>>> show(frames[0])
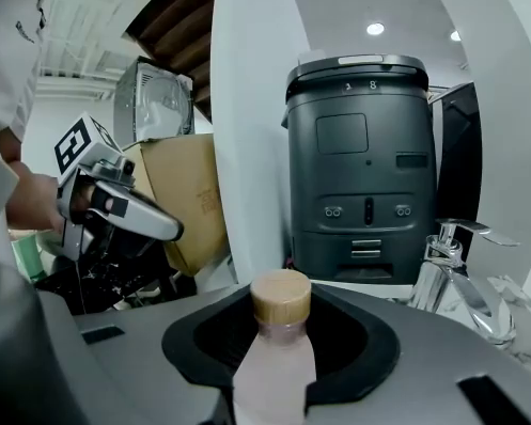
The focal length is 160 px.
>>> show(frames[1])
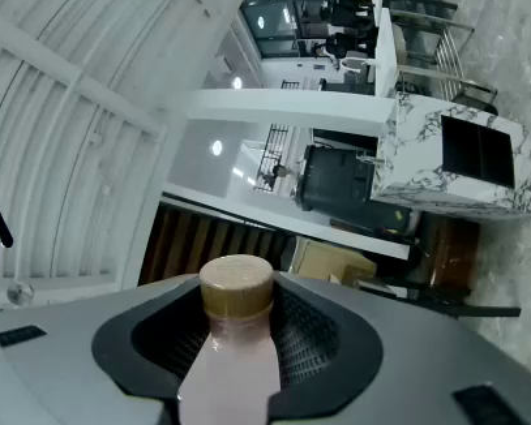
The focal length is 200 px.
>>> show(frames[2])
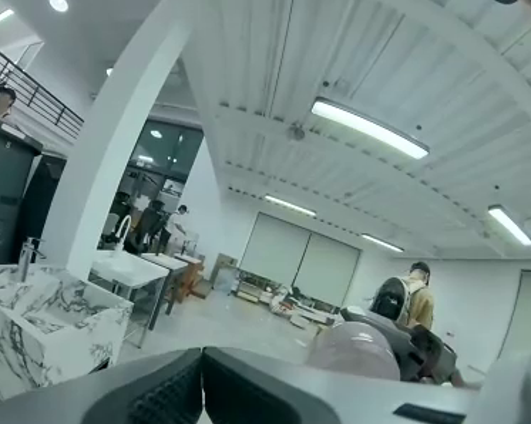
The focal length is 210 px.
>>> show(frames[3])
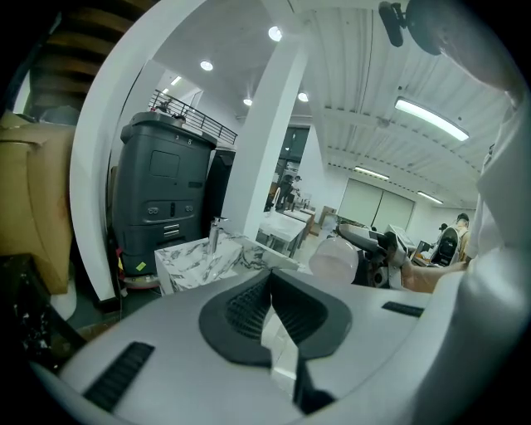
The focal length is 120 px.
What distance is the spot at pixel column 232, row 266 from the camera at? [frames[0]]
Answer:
Relative to the camera, the spot at pixel column 232, row 266 sits at a depth of 98.5 cm.
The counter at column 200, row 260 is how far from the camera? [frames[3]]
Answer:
Measured from the camera, the counter at column 200, row 260 is 46.1 cm away.
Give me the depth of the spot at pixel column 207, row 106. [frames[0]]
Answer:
The camera is separated from the spot at pixel column 207, row 106 by 203.2 cm.
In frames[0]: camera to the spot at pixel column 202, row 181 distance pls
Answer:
From the lens, the spot at pixel column 202, row 181 is about 56.7 cm away.
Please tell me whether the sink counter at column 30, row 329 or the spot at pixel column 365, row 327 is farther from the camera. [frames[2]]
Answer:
Of the sink counter at column 30, row 329 and the spot at pixel column 365, row 327, the more remote from the camera is the sink counter at column 30, row 329.
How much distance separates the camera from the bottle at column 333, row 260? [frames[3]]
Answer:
From the lens, the bottle at column 333, row 260 is about 17.4 cm away.
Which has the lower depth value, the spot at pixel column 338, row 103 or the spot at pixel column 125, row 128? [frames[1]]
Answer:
Of the spot at pixel column 338, row 103 and the spot at pixel column 125, row 128, nearest the camera position is the spot at pixel column 338, row 103.
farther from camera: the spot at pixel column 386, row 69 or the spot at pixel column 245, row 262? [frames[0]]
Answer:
Ranking the spot at pixel column 386, row 69 and the spot at pixel column 245, row 262 by depth, the farther comes out as the spot at pixel column 245, row 262.
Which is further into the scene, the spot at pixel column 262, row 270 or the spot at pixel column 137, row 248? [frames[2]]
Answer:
From the camera's viewpoint, the farther of the spot at pixel column 262, row 270 and the spot at pixel column 137, row 248 is the spot at pixel column 262, row 270.
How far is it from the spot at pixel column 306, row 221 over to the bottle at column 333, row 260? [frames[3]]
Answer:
The actual distance between the spot at pixel column 306, row 221 and the bottle at column 333, row 260 is close to 198.0 cm.
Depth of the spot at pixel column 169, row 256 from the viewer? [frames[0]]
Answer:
The spot at pixel column 169, row 256 lies at roughly 54.2 cm from the camera.
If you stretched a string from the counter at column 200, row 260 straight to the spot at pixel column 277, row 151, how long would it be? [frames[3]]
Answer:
As the crow flies, the counter at column 200, row 260 to the spot at pixel column 277, row 151 is 83.5 cm.
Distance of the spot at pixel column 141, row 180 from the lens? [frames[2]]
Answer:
Relative to the camera, the spot at pixel column 141, row 180 sits at a depth of 559.4 cm.
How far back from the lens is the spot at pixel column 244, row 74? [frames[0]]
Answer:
The distance between the lens and the spot at pixel column 244, row 74 is 52.5 cm.
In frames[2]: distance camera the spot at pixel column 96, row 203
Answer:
The spot at pixel column 96, row 203 appears at a camera distance of 87.7 cm.
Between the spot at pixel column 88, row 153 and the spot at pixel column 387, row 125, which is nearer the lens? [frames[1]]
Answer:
When the spot at pixel column 387, row 125 and the spot at pixel column 88, row 153 are compared by distance to the camera, the closer is the spot at pixel column 387, row 125.
